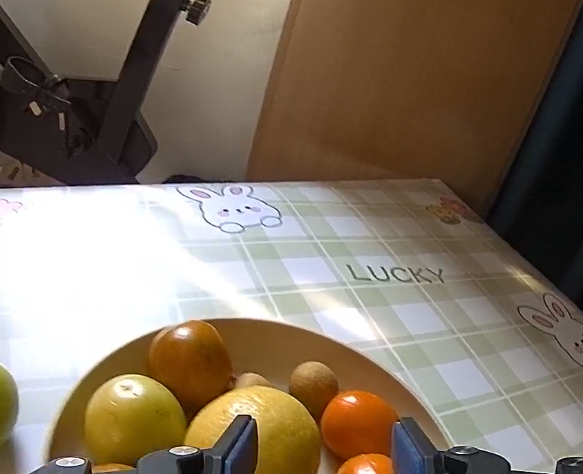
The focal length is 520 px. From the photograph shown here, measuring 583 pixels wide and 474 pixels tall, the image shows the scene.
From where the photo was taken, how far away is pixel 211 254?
1.194 ft

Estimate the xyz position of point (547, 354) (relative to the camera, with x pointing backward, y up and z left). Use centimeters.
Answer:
(-35.7, -8.7, -19.7)

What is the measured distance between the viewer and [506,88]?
1.792ft

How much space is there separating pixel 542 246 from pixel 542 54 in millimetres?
229

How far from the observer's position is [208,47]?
120.2cm

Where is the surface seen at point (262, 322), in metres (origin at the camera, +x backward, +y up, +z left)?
(-0.274, -0.045, 0.016)

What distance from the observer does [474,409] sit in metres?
0.292

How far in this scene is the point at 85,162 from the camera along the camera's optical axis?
38.31 inches

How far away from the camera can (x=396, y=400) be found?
26.0 cm

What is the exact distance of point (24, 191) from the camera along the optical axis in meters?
0.380

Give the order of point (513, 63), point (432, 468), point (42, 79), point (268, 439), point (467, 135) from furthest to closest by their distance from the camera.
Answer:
point (42, 79) > point (467, 135) > point (513, 63) > point (268, 439) > point (432, 468)

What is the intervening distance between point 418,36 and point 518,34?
11.5cm

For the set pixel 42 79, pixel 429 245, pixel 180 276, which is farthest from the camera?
pixel 42 79

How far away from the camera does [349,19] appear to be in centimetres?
52.9

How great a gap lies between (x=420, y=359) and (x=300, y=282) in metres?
0.098

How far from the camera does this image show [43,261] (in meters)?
0.315

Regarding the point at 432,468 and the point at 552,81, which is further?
the point at 552,81

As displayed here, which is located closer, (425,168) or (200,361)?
(200,361)

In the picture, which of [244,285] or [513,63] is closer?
[244,285]

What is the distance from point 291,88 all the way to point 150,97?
781 millimetres

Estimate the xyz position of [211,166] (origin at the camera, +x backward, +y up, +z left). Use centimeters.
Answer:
(-136.4, 18.8, 21.2)

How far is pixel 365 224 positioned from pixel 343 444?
255 mm

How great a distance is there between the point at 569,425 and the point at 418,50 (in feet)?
1.360
